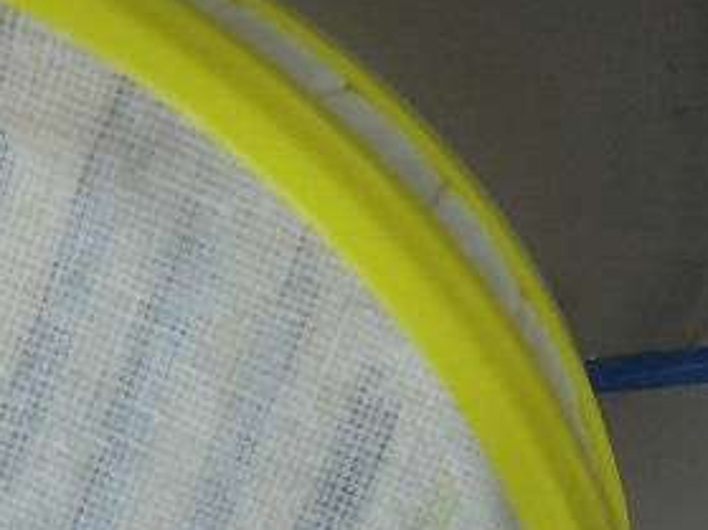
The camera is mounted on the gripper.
**Tell me the distance between the spot at pixel column 227, row 211 and the spot at pixel column 686, row 46. Give it in cm.**
18.2 centimeters

**Relative to the camera, is the spot at pixel column 189, row 252 farther off than the spot at pixel column 526, row 447? Write 1 for yes and 0 for no.**
1

**Estimate depth: the spot at pixel column 323, row 399. Give it in cm.**
15.3 centimeters

**Distance of the spot at pixel column 686, row 46 from the lens in cm?**
29.2 centimeters

**In three-dimensional space, how far apart are the spot at pixel column 204, row 384 and the spot at pixel column 323, row 399 in cm?**
1.6 centimeters

**What distance is the spot at pixel column 204, row 384 from the camera at in cm?**
15.6 centimeters

